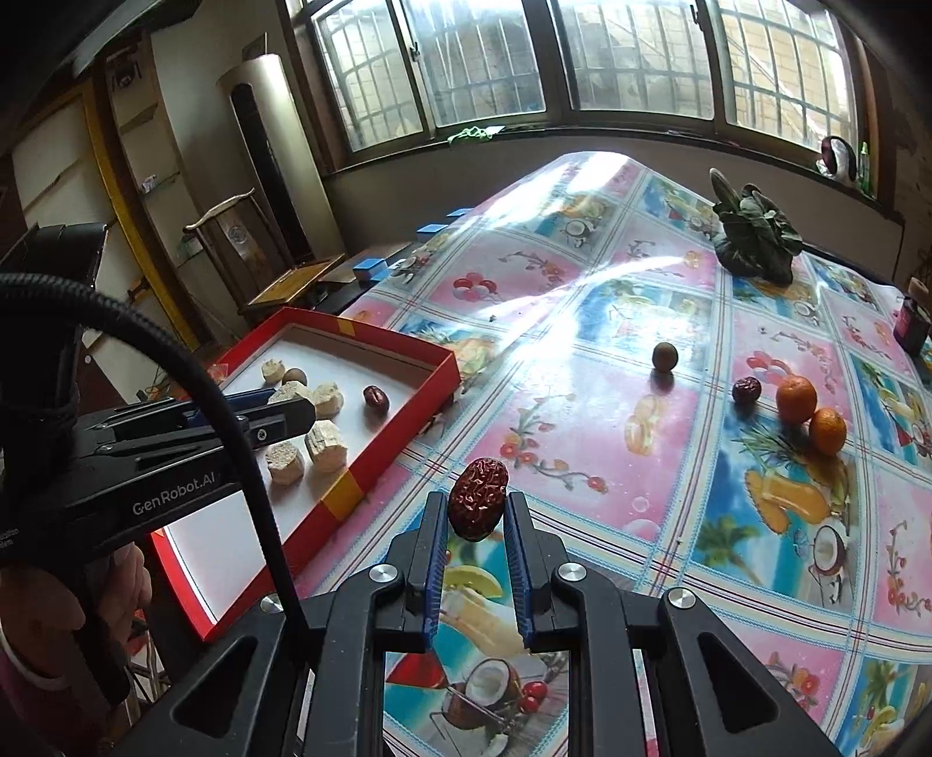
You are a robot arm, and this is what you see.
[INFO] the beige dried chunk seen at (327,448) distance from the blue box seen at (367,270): 30.2 centimeters.
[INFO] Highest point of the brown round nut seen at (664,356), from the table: 1.9 centimeters.
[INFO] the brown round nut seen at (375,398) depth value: 25.6 centimeters.
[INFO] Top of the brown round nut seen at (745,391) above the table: 1.7 centimeters.
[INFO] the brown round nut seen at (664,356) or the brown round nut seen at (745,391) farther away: The brown round nut seen at (664,356).
